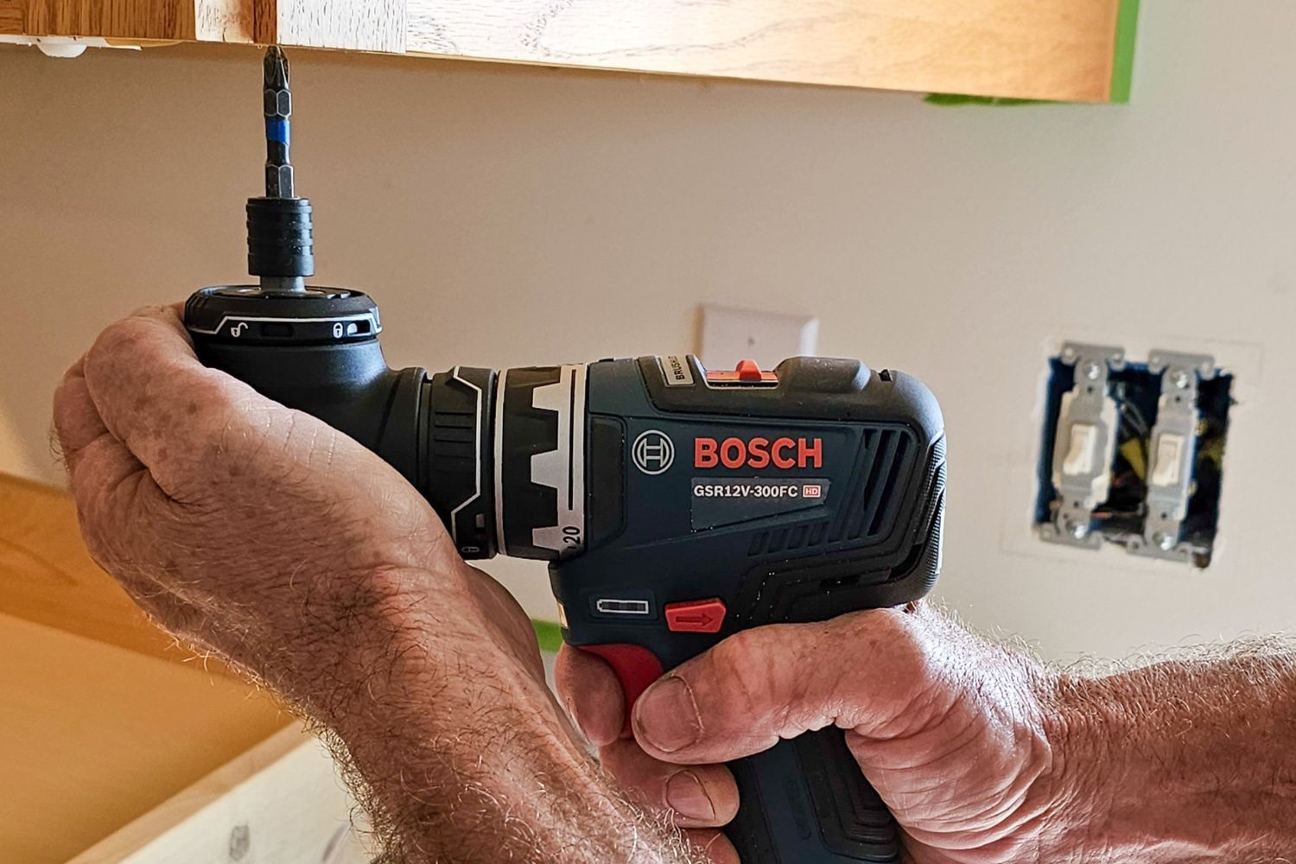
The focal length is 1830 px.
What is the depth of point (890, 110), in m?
0.80
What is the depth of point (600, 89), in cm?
86.4
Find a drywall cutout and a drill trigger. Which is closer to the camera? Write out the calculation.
Drywall cutout: at (1129, 452), depth ~ 79.1 cm
Drill trigger: at (629, 671), depth ~ 59.4 cm
Comparison: 59.4 < 79.1
Closer to the camera: drill trigger
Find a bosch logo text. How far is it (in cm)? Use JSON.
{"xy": [759, 452], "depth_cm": 55.2}
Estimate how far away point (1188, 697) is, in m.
0.66
